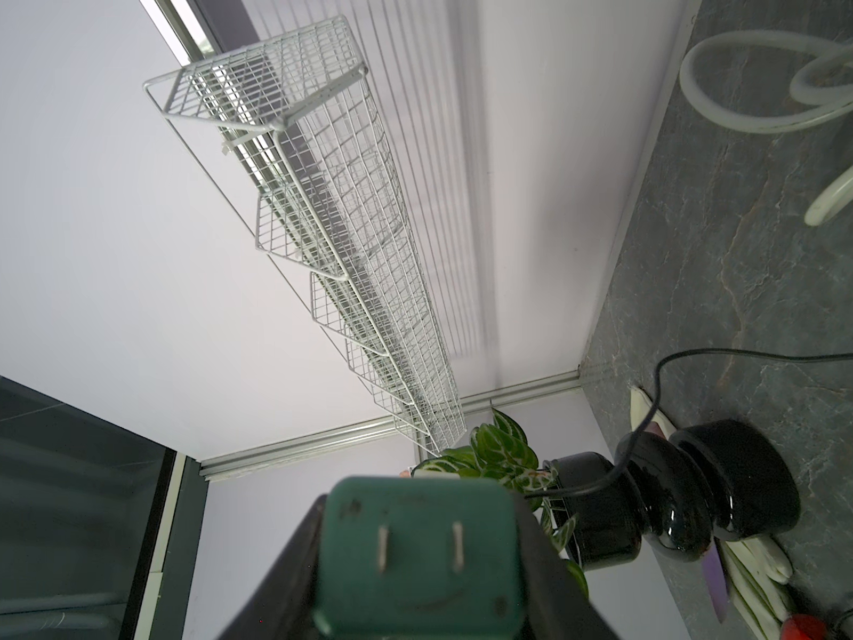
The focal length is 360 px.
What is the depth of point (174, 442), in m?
0.799
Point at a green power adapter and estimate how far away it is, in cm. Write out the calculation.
Position in the image: (420, 572)
Edges: (318, 558), (518, 558)
Size in the image = 518 - 318 = 200 px
True size ≈ 3.8 cm
Distance from the camera = focal length · true size / size in the image = 360 · 3.8 / 200 = 6.8 cm
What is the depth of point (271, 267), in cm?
45.8
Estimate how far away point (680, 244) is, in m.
0.360
